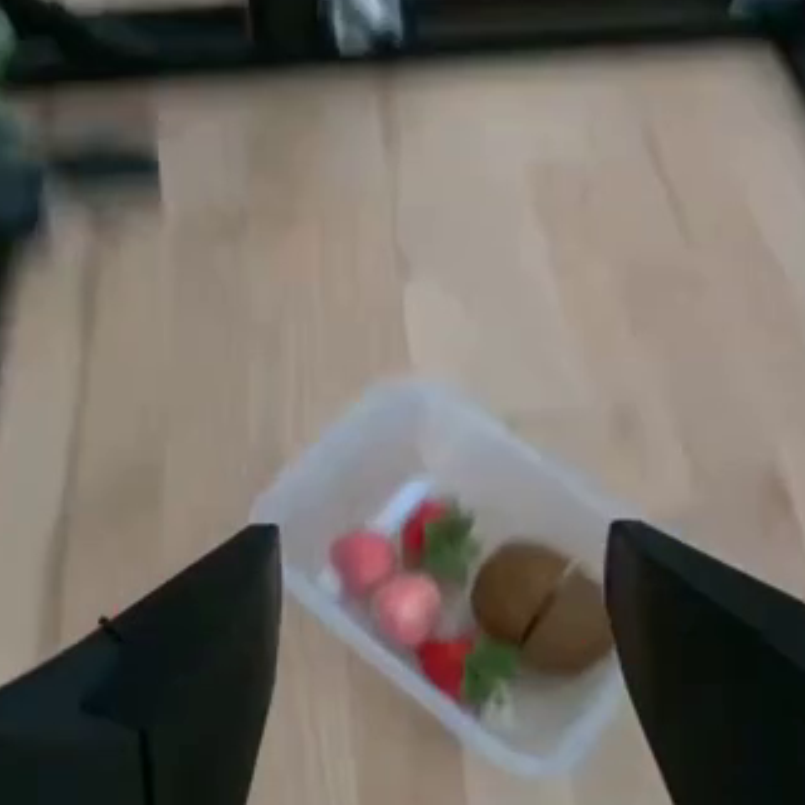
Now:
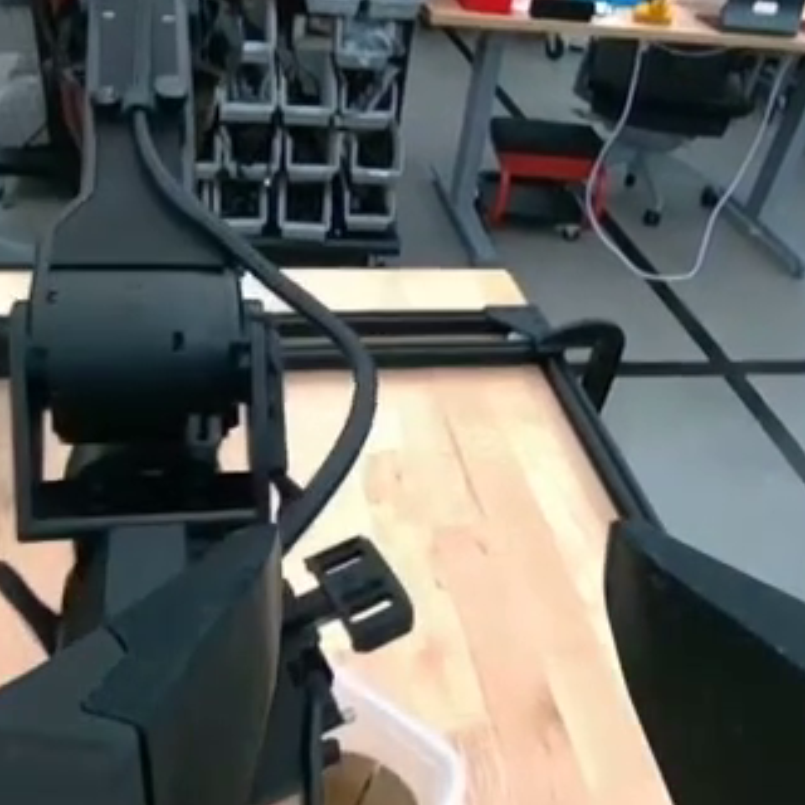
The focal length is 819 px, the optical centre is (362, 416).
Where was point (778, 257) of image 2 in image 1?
out of view
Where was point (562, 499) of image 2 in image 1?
[797, 226]
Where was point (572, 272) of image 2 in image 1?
out of view
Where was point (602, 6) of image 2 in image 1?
out of view
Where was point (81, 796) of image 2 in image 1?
on the gripper
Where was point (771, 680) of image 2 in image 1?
on the gripper
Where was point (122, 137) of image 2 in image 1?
moved
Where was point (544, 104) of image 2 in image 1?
out of view
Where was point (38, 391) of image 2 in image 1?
moved
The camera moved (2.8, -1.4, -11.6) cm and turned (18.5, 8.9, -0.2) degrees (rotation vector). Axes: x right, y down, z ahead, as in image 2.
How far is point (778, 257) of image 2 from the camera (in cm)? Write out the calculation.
In image 1: out of view, so can't triangulate
Depth by eye ≈ 294.5 cm
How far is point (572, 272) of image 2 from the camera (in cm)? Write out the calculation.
In image 1: out of view, so can't triangulate
Depth by eye ≈ 271.7 cm
